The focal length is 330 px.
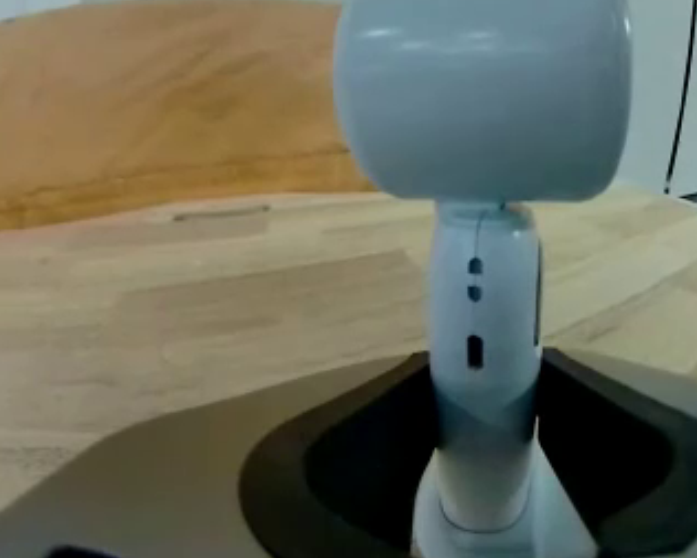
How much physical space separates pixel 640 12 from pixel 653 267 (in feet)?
3.58

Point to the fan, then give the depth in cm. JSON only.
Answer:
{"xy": [479, 106], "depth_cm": 5.1}

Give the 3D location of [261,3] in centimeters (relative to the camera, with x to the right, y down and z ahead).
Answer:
(-14.0, -33.3, 35.4)

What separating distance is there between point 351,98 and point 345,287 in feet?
0.70

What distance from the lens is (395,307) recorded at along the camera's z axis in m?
0.24

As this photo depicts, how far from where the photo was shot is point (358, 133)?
67 millimetres

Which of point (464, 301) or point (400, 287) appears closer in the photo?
point (464, 301)

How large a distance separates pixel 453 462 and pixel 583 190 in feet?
0.29

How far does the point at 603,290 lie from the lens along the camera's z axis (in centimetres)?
22.0

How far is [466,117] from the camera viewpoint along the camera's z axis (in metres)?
0.05

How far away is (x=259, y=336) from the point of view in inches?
9.12

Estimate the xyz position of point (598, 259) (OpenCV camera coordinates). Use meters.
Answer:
(0.232, -0.008, 0.258)

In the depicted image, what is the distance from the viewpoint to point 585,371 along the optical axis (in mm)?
71

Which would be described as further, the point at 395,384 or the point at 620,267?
the point at 620,267

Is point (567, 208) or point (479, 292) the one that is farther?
point (567, 208)

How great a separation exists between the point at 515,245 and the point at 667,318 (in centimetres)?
22.0

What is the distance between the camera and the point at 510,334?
0.239 feet

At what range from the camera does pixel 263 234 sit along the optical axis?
36.9 cm
